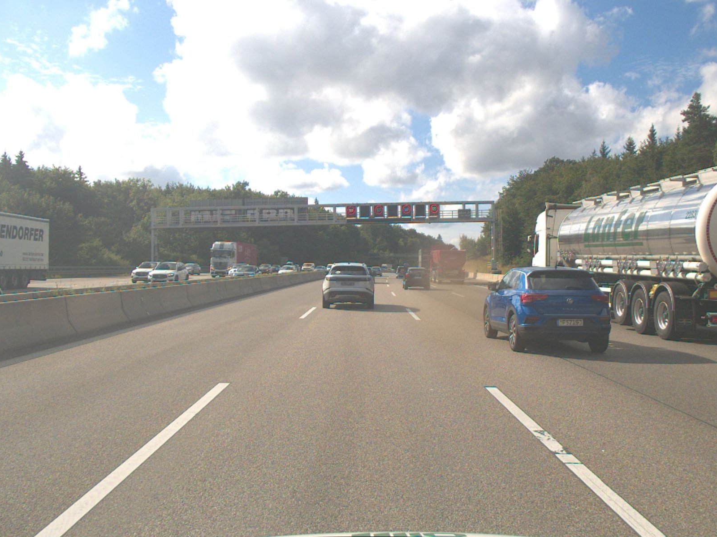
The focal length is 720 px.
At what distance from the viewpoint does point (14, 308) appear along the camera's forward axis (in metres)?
13.0

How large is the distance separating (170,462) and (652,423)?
471cm

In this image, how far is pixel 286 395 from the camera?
8722 millimetres

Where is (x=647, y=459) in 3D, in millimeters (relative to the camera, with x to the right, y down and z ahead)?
(2344, 1483, 5840)

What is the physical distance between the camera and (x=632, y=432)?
6.81 m

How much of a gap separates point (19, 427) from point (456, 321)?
14730mm

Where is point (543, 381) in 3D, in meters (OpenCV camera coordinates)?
(2.53, 1.48, 9.88)

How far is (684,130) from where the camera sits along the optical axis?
7306 centimetres

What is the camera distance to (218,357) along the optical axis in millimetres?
12053

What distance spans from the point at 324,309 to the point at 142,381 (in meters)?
16.0

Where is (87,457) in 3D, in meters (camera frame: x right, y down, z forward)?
(-2.18, 1.45, 5.87)

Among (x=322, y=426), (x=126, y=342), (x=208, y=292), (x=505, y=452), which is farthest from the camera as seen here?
(x=208, y=292)

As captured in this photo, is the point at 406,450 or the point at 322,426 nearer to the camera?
the point at 406,450

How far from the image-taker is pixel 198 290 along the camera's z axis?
2747cm

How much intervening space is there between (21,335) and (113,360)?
8.35ft

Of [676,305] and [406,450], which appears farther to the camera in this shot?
[676,305]

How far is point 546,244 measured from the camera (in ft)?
88.0

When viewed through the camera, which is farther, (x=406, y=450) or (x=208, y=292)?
(x=208, y=292)

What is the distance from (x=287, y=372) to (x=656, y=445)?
5.62m

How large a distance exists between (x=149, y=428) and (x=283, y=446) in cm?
142

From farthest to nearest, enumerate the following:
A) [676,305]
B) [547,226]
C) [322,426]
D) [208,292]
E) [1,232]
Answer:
[1,232] > [208,292] > [547,226] > [676,305] > [322,426]

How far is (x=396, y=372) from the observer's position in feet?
34.9

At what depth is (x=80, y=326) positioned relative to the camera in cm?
1575
